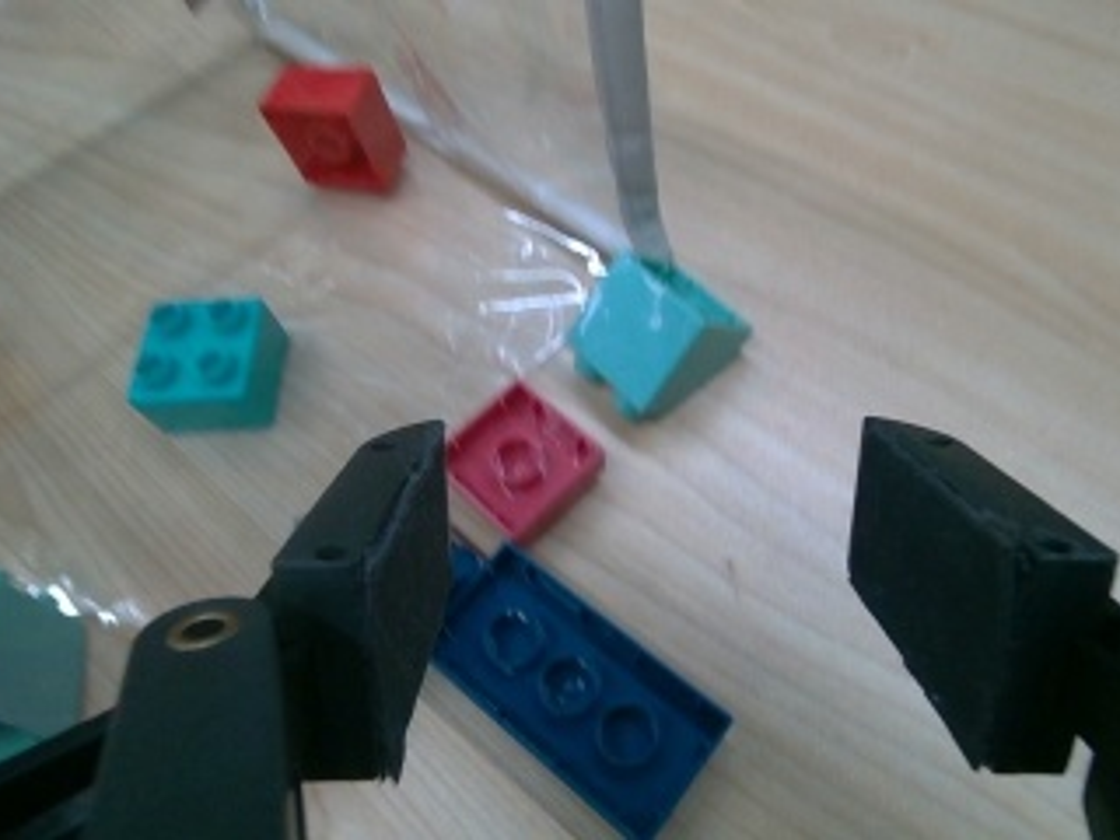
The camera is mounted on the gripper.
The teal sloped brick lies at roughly 18.8 cm from the camera.
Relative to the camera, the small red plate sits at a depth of 19.2 cm.
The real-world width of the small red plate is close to 3.3 cm.
